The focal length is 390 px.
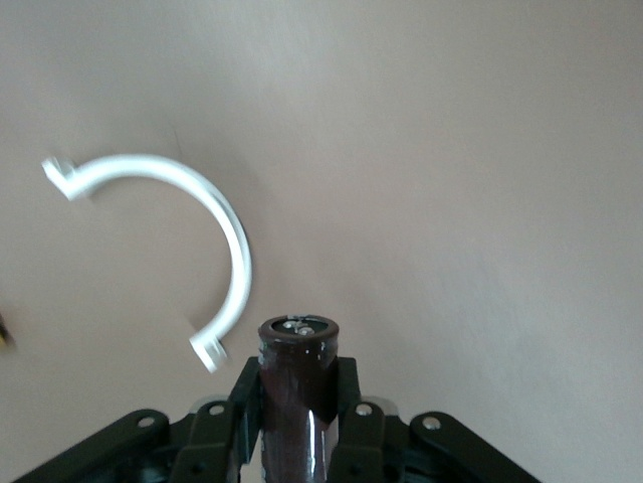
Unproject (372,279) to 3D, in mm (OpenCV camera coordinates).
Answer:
(39, 27, 318)

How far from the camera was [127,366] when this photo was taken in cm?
34.9

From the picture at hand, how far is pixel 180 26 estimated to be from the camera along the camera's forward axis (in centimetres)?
28.1

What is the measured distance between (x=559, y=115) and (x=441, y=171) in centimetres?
9.2

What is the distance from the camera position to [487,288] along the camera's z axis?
1.032ft

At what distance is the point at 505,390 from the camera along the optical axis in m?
0.335

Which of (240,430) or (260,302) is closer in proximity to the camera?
(240,430)

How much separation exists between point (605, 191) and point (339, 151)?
0.204 metres

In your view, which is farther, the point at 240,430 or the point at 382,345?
the point at 382,345

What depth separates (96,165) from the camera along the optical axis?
28.5 cm

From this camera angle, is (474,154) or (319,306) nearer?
(474,154)

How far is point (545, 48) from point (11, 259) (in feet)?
1.487

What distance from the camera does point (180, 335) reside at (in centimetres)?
33.9

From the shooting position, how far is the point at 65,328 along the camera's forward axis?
0.344 meters

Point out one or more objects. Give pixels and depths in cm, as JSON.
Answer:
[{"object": "capacitor", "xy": [299, 387], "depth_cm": 13.1}]

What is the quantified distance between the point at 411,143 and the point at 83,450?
264mm

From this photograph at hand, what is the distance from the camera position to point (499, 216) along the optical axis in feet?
0.986

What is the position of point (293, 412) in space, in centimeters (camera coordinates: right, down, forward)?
(-1.0, 5.6, 13.2)
